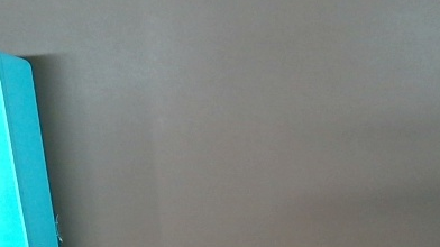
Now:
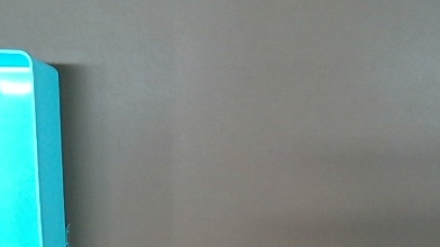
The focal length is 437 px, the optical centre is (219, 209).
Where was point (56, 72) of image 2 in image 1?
[28, 64]
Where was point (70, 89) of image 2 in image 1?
[44, 80]
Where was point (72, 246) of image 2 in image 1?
[63, 236]
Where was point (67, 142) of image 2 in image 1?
[47, 133]
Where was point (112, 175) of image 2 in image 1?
[94, 163]
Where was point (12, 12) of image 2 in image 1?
out of view
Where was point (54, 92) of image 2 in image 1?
[27, 85]
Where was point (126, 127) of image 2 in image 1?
[103, 114]
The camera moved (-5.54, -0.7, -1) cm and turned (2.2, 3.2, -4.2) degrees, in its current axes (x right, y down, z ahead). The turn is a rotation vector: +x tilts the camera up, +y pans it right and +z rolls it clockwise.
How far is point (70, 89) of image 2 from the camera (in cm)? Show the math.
In image 1: (44, 80)
Lens distortion: small
Without the rotation = (44, 80) rotated by (-2.2, -3.2, 4.2) degrees = (27, 82)
Shift in x = 27 − 70 = -43 px
Pixels from centre = 27 − 219 = -192 px
Depth = (focal length × move right − pixels from centre × move ahead) / shift = (437 × (-5.54) − (-192) × (-1)) / (-43) = (-2420.98 − 192) / (-43) = -2612.98 / (-43) = 60.8 cm
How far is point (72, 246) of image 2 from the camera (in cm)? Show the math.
In image 1: (63, 236)
Lens distortion: small
Without the rotation = (63, 236) rotated by (-2.2, -3.2, 4.2) degrees = (32, 241)
Shift in x = 32 − 72 = -40 px
Pixels from centre = 32 − 219 = -187 px
Depth = (focal length × move right − pixels from centre × move ahead) / shift = (437 × (-5.54) − (-187) × (-1)) / (-40) = (-2420.98 − 187) / (-40) = -2607.98 / (-40) = 65.2 cm
